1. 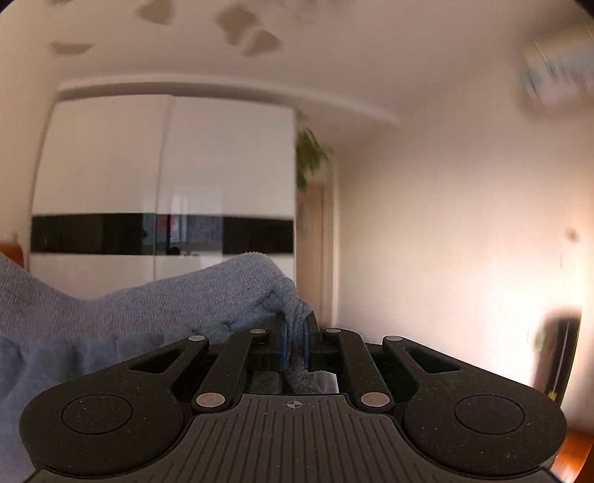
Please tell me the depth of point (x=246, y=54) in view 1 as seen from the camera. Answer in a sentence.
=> Seen from the camera, point (x=246, y=54) in view 1 lies at a depth of 1.63 m.
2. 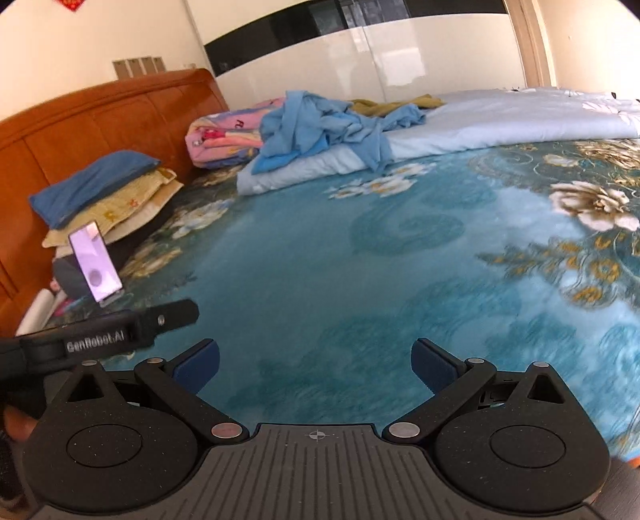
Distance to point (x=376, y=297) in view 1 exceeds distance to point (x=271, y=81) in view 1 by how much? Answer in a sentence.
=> Relative to point (x=271, y=81) in view 1, point (x=376, y=297) in view 1 is further back by 0.89 m.
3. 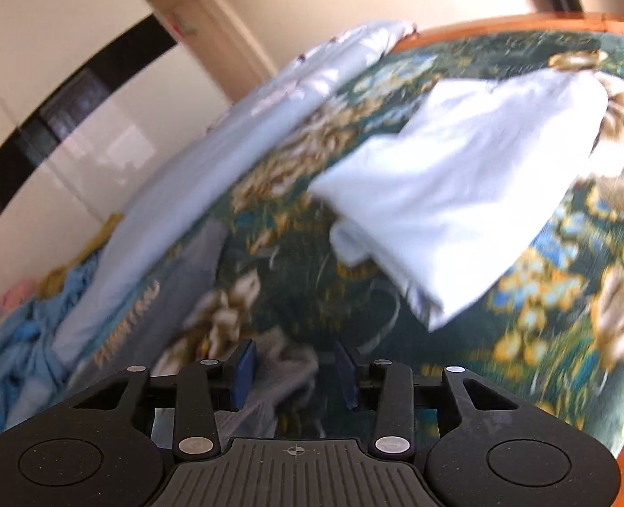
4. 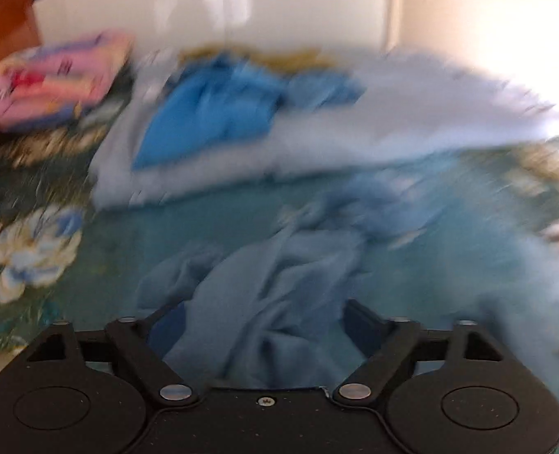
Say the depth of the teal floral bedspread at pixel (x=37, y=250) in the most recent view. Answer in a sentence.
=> The range from the camera to the teal floral bedspread at pixel (x=37, y=250) in the most recent view is 0.33 m.
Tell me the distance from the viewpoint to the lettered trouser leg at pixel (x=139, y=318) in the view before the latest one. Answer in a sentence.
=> The depth at the lettered trouser leg at pixel (x=139, y=318) in the view before the latest one is 0.38 m.
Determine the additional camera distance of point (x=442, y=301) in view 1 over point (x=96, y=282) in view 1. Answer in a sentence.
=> From the camera, point (x=442, y=301) in view 1 is more distant than point (x=96, y=282) in view 1 by 0.42 m.
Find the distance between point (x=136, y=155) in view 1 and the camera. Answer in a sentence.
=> The range from the camera to point (x=136, y=155) in view 1 is 1.69 m.
